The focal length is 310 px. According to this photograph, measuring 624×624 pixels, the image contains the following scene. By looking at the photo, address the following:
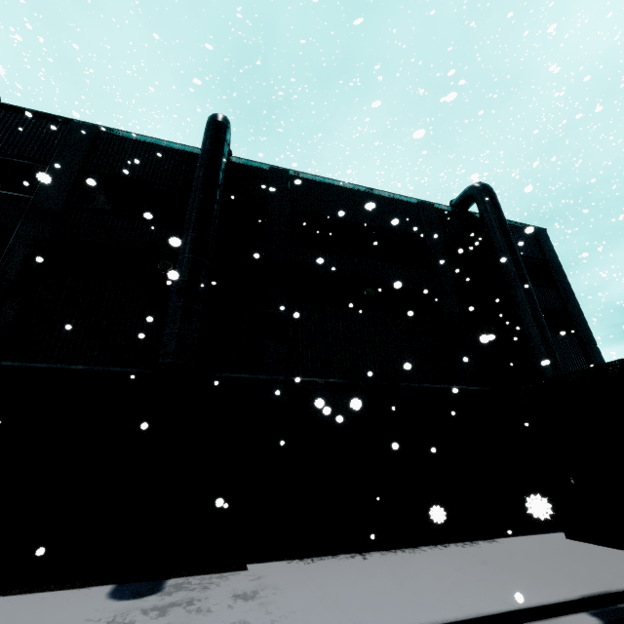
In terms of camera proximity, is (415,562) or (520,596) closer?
(520,596)

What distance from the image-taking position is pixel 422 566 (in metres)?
7.52

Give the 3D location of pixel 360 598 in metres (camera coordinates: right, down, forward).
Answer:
(0.90, 5.35, 5.83)

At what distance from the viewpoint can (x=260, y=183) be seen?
46.8 ft

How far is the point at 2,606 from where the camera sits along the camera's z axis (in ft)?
19.1

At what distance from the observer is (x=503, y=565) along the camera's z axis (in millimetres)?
7523

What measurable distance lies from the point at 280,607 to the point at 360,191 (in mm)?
15771

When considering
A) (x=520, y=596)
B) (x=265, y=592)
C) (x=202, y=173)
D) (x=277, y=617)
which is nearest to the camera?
(x=520, y=596)

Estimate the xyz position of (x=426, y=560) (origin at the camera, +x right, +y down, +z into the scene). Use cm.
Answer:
(296, 641, 805)

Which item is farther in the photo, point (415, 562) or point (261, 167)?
point (261, 167)

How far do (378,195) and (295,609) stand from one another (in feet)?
52.7

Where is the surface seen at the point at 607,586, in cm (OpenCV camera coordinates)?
(572, 530, 603)

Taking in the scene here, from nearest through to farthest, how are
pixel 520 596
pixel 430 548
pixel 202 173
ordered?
pixel 520 596 < pixel 430 548 < pixel 202 173

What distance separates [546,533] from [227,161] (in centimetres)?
1907

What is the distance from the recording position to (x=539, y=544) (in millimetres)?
9336

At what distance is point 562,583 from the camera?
6320 millimetres

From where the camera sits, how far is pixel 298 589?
6.31 m

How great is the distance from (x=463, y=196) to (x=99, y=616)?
67.9 ft

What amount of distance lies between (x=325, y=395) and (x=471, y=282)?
9765 mm

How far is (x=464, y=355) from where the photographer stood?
13047 mm

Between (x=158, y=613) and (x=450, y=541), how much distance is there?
28.2ft

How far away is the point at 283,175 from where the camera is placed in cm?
1461
